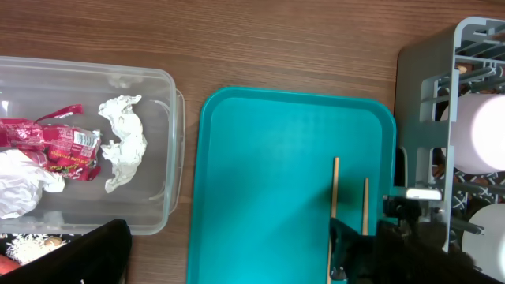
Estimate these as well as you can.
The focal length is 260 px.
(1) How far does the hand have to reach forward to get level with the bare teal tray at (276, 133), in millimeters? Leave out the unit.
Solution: 294
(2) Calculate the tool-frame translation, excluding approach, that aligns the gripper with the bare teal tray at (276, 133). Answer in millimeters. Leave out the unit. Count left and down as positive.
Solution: -35, 90
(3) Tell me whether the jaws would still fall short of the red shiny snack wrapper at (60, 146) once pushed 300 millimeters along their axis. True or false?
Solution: false
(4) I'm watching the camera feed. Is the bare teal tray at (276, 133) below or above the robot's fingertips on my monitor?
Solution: above
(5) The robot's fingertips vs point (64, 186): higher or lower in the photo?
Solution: lower
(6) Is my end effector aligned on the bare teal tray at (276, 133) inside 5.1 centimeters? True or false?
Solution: false
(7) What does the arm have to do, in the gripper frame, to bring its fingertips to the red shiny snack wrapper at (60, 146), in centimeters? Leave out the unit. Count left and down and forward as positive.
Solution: 26.5, 8.5, 23.8
